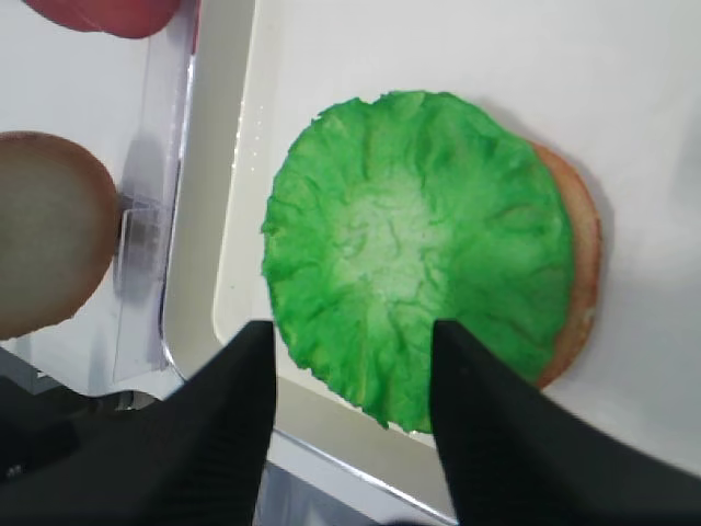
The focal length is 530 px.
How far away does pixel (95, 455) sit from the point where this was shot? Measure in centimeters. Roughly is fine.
approximately 7 cm
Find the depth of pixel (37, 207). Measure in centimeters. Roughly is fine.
approximately 24 cm
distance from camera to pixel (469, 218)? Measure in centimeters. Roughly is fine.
approximately 18 cm
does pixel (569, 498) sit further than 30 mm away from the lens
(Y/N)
Y
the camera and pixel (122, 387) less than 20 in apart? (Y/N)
Y
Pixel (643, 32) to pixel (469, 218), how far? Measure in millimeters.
approximately 79 mm
